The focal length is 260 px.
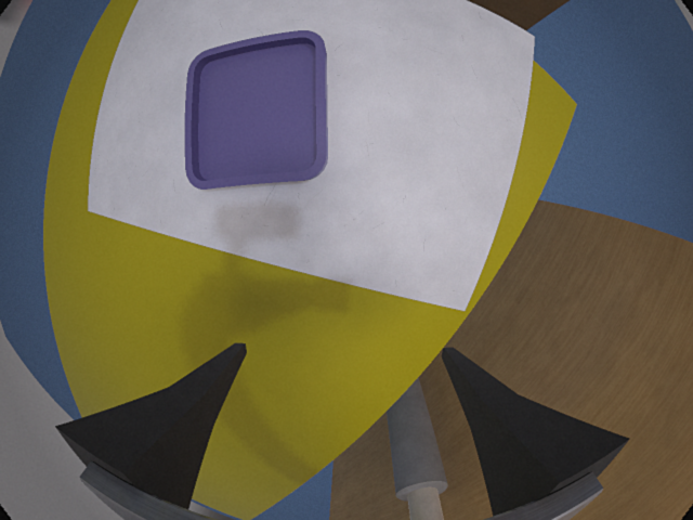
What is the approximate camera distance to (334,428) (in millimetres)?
275

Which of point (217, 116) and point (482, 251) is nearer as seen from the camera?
point (217, 116)

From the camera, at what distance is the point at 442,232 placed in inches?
7.82

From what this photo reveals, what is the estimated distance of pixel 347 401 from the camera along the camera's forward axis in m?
0.258

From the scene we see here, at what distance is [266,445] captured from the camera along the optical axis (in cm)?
29.5

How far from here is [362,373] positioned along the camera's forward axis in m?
0.245

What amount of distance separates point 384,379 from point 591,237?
1.464ft

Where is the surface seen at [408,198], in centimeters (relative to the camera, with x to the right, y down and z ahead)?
(4.7, -4.6, 19.2)

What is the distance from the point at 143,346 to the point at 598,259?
69.5cm

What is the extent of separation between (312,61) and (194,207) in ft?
0.500

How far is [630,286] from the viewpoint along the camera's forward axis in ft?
0.734

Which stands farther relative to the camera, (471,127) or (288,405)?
(288,405)

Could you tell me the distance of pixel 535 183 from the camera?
0.185 meters

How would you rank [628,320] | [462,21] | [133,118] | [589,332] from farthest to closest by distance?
1. [589,332]
2. [628,320]
3. [133,118]
4. [462,21]

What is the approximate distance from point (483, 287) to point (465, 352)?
0.422 m

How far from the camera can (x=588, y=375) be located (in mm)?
241

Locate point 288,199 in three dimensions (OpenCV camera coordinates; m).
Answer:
(-0.044, -0.046, 0.194)
